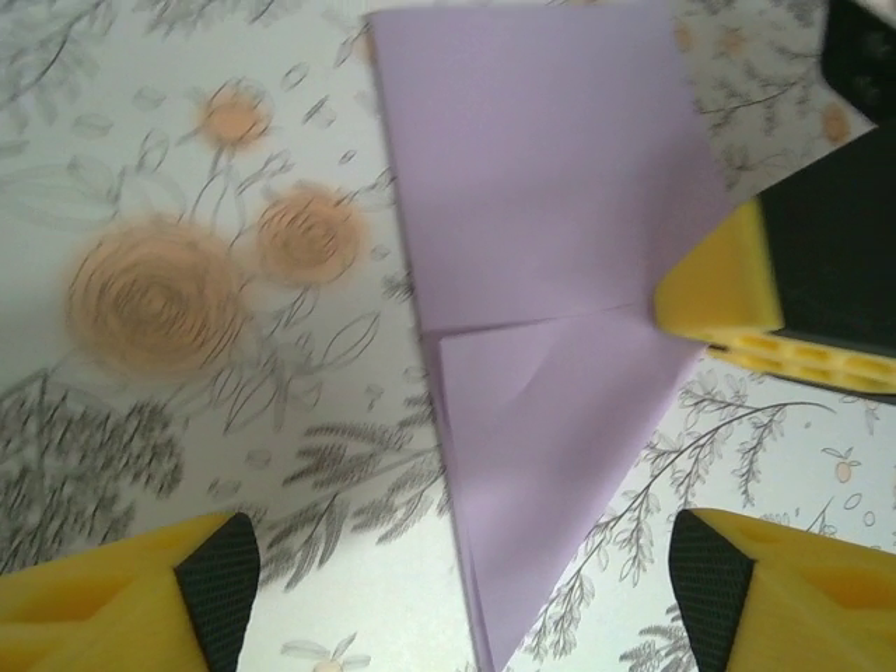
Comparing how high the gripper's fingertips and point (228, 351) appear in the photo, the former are lower.
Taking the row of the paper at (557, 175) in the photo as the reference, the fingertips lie below it.
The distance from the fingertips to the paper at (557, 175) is 0.13 metres.
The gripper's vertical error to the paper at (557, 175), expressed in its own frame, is 0.04 metres up.
